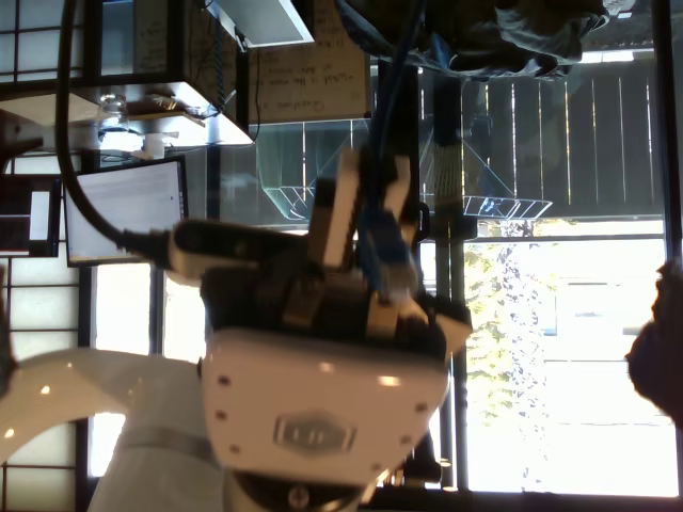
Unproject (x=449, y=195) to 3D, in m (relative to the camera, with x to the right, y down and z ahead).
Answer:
(0.496, -0.289, 2.904)

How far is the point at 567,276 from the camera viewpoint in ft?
9.44

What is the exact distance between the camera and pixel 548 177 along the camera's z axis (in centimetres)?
288.4

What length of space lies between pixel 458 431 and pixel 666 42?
1.82m

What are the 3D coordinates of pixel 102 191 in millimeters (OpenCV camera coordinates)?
(-842, -246, 2333)

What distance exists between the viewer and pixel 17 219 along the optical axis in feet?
8.32

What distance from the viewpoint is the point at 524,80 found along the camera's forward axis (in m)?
2.87

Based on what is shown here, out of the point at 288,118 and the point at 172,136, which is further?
the point at 288,118

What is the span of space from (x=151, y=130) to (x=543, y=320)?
182.6 centimetres

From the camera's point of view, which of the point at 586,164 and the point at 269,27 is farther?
the point at 586,164

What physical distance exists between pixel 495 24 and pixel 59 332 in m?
2.45

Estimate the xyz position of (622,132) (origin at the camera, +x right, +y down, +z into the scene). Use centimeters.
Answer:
(121.7, -54.7, 281.0)

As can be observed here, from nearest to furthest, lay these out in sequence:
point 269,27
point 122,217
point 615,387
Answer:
point 269,27, point 122,217, point 615,387

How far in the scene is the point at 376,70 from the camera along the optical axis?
2.59m

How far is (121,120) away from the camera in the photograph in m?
2.04

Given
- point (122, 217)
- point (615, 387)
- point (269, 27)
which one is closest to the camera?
point (269, 27)

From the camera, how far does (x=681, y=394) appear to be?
122mm

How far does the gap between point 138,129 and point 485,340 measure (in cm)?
171.9

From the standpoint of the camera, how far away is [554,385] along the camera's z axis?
9.327 ft

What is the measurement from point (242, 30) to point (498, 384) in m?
1.83

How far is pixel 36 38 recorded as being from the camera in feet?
8.54

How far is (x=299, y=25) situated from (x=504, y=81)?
4.065ft

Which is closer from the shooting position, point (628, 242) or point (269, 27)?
point (269, 27)
